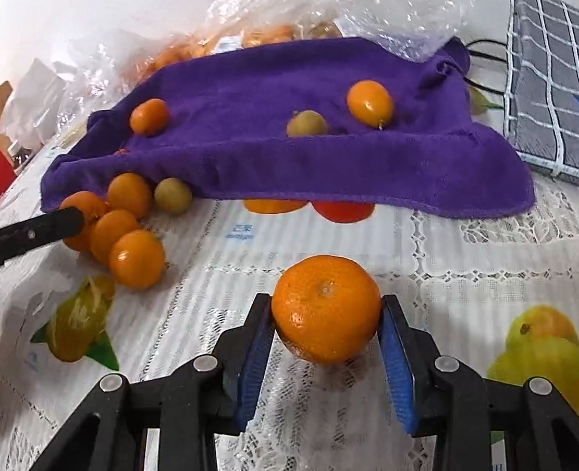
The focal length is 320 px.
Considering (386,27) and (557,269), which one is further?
(386,27)

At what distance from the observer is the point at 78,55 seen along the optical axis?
37.8cm

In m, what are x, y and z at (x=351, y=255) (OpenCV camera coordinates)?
(0.030, 0.010, 0.156)

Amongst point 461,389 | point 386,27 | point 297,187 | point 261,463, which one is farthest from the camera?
point 386,27

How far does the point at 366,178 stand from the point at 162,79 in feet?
1.050

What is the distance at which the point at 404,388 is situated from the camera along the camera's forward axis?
72 mm

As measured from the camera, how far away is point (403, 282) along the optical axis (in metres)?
0.139

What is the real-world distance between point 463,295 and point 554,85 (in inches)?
9.07

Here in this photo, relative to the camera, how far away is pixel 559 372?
0.295 ft

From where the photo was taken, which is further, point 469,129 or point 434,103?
point 434,103

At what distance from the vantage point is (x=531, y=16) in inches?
8.19

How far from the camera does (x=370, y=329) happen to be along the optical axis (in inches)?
3.97

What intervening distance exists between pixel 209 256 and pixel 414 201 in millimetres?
116

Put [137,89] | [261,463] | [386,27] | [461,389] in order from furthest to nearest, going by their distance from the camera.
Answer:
1. [137,89]
2. [386,27]
3. [261,463]
4. [461,389]

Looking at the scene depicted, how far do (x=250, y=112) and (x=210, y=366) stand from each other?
242mm

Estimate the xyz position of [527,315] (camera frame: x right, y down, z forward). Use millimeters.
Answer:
(105, 38, 111)

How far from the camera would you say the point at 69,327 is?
16.0 centimetres

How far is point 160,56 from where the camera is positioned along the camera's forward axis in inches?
16.71

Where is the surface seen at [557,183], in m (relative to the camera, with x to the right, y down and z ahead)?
(0.168, -0.031, 0.148)

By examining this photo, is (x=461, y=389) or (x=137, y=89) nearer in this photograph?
(x=461, y=389)

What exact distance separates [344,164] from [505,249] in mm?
96

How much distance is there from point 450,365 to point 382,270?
0.078m

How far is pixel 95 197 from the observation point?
0.192m
